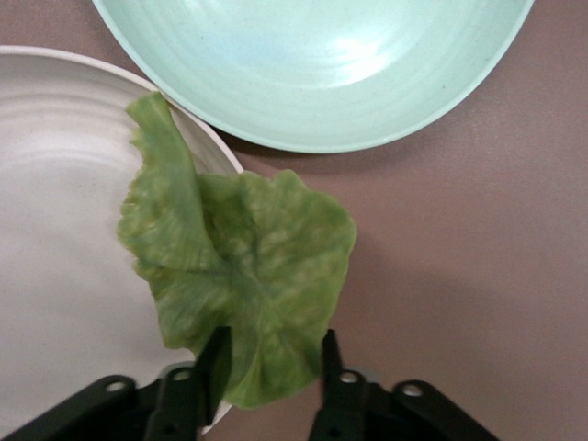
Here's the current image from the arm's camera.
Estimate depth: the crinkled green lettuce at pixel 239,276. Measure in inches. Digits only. 6.5
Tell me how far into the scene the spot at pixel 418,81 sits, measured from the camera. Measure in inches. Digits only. 6.4
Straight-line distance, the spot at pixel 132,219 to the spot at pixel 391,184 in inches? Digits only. 4.9
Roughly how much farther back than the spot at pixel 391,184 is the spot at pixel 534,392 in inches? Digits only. 1.5
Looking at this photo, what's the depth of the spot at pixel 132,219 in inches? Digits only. 5.9
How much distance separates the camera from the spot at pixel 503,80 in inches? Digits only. 7.0
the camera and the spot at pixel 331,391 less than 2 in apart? No
